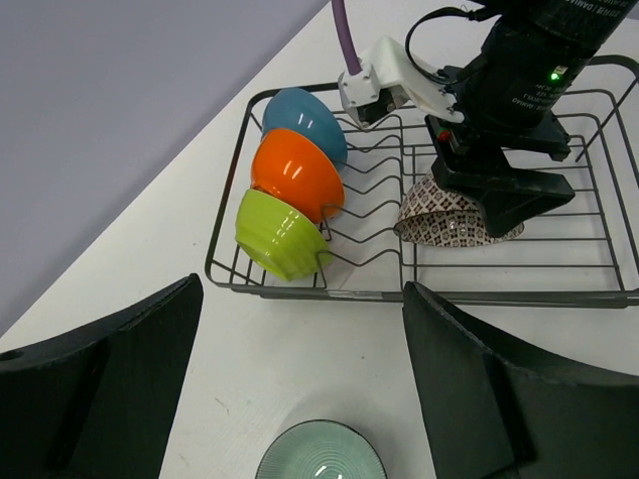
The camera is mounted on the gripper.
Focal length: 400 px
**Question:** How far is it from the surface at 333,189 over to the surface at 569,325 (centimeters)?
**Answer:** 27.0 centimeters

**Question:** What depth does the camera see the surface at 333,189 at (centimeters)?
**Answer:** 40.6 centimeters

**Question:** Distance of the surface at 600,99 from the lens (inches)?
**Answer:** 19.5 inches

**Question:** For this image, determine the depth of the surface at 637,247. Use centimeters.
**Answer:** 40.6 centimeters

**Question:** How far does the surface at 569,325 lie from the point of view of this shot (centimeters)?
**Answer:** 38.4 centimeters

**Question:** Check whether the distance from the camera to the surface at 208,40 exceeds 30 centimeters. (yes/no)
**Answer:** Yes

